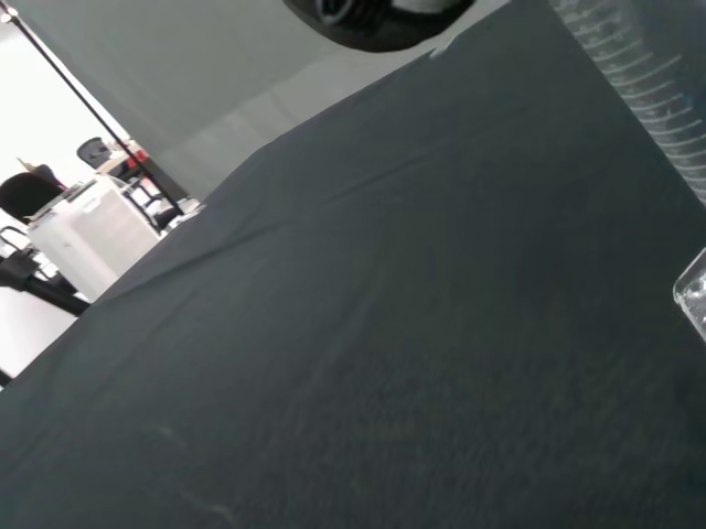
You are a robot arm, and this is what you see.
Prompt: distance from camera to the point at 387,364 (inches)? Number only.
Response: 9.5

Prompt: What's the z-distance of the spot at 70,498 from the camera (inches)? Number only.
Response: 12.6

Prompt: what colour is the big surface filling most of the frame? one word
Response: Black

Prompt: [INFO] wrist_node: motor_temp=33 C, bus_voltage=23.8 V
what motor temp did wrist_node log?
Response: 33 C

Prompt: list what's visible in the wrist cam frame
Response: A dark cloth-like surface, a grey backdrop, a thin black pole, a white cabinet-like box, office chairs, a black object at the top edge and clear ridged plastic on the right.

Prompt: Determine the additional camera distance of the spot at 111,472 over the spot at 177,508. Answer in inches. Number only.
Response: 2.6

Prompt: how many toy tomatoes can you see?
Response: There are no toy tomatoes in view.

